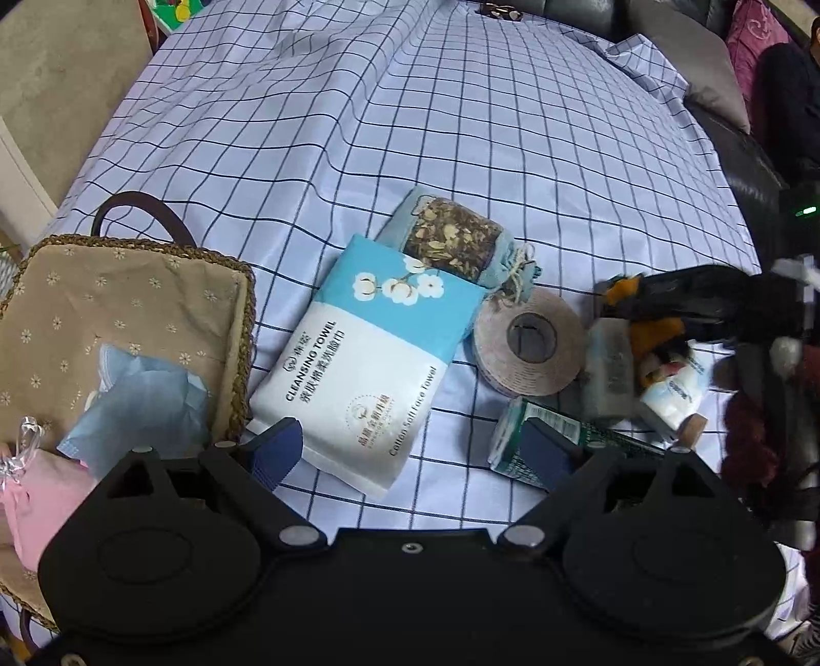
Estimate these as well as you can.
If the tape roll slid into the towel pack, which way would the towel pack get knocked from the camera's view, left or right?
left
To help someone find the tape roll, should I tell them to look left of the towel pack in the image?
no
Turning the camera which way, left or right, would fail to move the lined basket at [123, 287] toward the centre of the frame?
right
Would the NumPy slice img[:, :img.shape[1] // 2] include the part of the lined basket at [123, 287]?
yes
